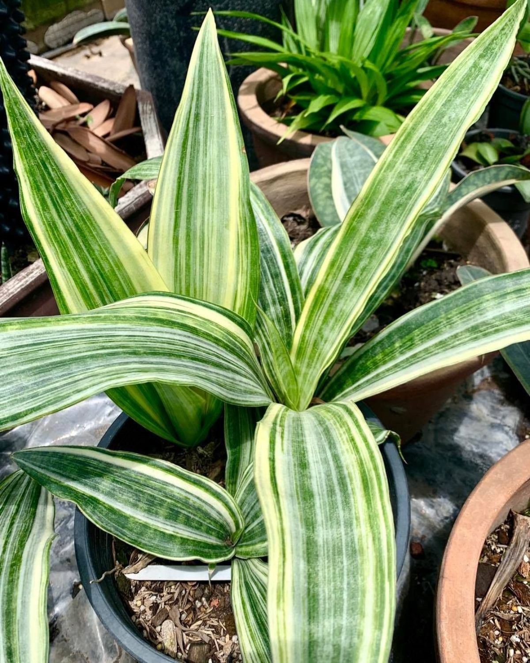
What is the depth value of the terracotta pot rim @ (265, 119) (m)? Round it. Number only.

0.71

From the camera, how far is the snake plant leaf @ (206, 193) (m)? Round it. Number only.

0.45

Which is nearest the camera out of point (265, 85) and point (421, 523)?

point (421, 523)

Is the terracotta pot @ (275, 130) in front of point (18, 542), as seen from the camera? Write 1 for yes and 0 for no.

0

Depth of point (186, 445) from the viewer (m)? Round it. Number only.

0.51

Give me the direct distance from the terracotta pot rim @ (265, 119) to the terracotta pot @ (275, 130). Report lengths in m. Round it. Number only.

0.02

